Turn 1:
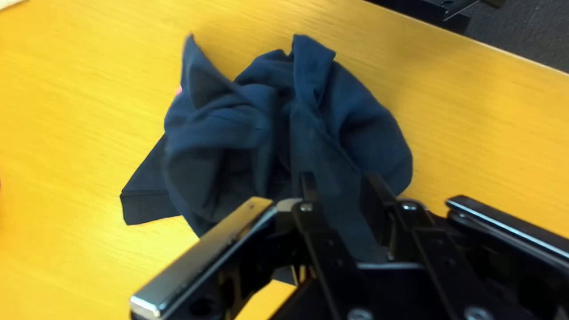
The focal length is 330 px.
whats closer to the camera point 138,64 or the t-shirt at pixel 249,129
For point 138,64 versus the t-shirt at pixel 249,129, closer to the camera is the t-shirt at pixel 249,129.
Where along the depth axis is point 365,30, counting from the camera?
Point 365,30 appears at a camera distance of 0.280 m.
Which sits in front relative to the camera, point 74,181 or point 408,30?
Comparing point 74,181 with point 408,30, the nearer to the camera is point 408,30.
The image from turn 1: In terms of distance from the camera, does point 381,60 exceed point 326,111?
yes
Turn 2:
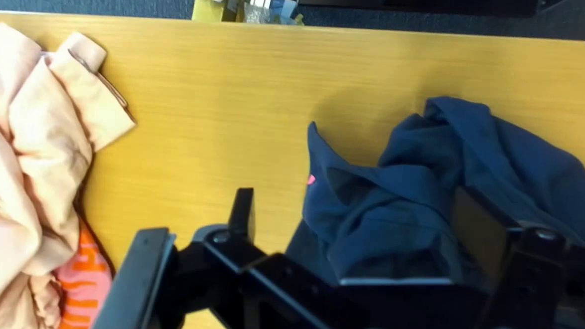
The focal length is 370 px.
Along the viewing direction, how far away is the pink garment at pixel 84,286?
Measured from the camera, the pink garment at pixel 84,286 is 0.368 m away.
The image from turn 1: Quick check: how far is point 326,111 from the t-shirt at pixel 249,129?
The distance from point 326,111 to the t-shirt at pixel 249,129 is 0.056 m.
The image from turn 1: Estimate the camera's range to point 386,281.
Looking through the camera, point 386,281 is about 0.091 m away.
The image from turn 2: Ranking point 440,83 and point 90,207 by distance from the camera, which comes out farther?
Checking point 440,83 against point 90,207, the farther from the camera turns out to be point 90,207.
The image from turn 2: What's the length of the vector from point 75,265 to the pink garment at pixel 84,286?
The distance from point 75,265 to the pink garment at pixel 84,286 is 0.024 m.
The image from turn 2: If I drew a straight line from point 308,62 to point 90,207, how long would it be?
In the real scene, point 308,62 and point 90,207 are separated by 0.259 m, point to point.
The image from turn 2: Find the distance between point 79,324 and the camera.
By my estimate, point 79,324 is 0.382 m from the camera.
